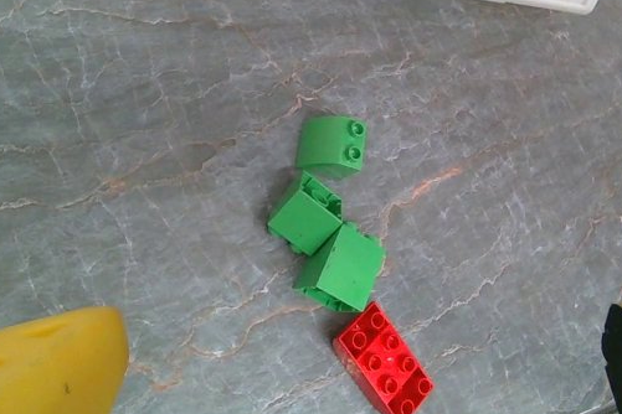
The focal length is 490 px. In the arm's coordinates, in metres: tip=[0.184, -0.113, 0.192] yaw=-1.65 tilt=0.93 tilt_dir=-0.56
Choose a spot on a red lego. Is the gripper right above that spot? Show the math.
Red lego: pixel (370, 348)
Spot straight below the gripper: (169, 324)
Offset right in the picture ≈ 0.106 m
Offset up in the picture ≈ -0.014 m
Picture right, in the arm's axes = (cos(yaw), sin(yaw)) = (cos(-1.65), sin(-1.65)) = (-0.079, -0.997)
Picture up, in the arm's axes = (-sin(yaw), cos(yaw)) = (0.997, -0.079)
Move = offset right · picture right + offset up · picture up = 0.106 · (-0.079, -0.997) + (-0.014) · (0.997, -0.079) = (-0.022, -0.105) m
Target = tip + move = (0.184, -0.113) + (-0.022, -0.105) = (0.162, -0.218) m
Length of the move = √((-0.022)² + (-0.105)²) = 0.107 m
Lined up (within 0.02 m)? 0.107 ≥ 0.02, so no
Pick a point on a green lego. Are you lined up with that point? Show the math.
Green lego: pixel (338, 277)
Spot straight below the gripper: (169, 324)
Offset right in the picture ≈ 0.078 m
Offset up in the picture ≈ 0.024 m
Picture right, in the arm's axes = (cos(yaw), sin(yaw)) = (cos(-1.65), sin(-1.65)) = (-0.079, -0.997)
Picture up, in the arm's axes = (-sin(yaw), cos(yaw)) = (0.997, -0.079)
Move = offset right · picture right + offset up · picture up = 0.078 · (-0.079, -0.997) + 0.024 · (0.997, -0.079) = (0.018, -0.080) m
Target = tip + move = (0.184, -0.113) + (0.018, -0.080) = (0.202, -0.193) m
Length of the move = √(0.018² + (-0.080)²) = 0.082 m
Lined up (within 0.02 m)? 0.082 ≥ 0.02, so no
